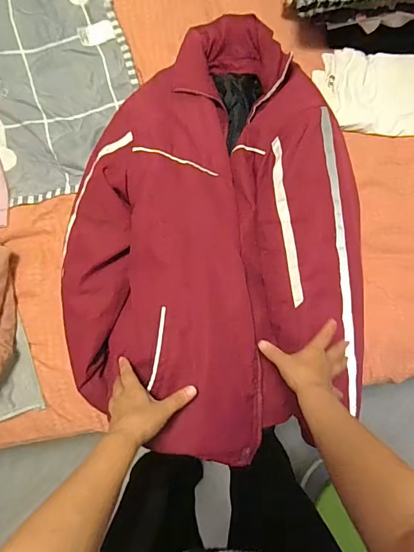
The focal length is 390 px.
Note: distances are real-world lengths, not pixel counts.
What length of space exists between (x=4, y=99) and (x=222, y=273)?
22.90 inches

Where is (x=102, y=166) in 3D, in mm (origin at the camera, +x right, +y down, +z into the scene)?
(-163, -177, 633)

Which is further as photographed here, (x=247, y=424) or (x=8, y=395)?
(x=8, y=395)

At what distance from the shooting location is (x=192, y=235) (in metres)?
0.63

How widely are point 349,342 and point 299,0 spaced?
2.044 feet

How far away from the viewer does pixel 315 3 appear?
670 mm

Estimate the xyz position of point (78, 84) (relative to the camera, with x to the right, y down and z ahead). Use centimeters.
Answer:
(-25.3, -38.5, 78.8)

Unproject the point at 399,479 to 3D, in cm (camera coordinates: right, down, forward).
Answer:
(18.3, 19.1, 36.5)

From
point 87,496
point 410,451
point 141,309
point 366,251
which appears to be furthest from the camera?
point 410,451

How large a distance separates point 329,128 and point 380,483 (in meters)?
0.57

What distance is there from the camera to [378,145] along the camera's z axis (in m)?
0.78

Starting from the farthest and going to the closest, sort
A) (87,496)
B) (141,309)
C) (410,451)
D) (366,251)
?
(410,451) → (366,251) → (141,309) → (87,496)

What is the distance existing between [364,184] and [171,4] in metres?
0.57

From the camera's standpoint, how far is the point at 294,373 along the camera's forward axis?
0.55 meters

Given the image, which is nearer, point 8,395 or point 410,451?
point 8,395

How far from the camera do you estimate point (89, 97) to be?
78.9cm

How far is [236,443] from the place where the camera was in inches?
25.71

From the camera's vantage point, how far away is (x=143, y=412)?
521mm

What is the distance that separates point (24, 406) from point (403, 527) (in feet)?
2.15

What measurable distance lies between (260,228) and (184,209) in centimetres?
13.3

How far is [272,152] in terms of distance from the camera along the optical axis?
674 mm

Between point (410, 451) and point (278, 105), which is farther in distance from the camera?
point (410, 451)

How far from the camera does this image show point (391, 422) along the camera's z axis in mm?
1243
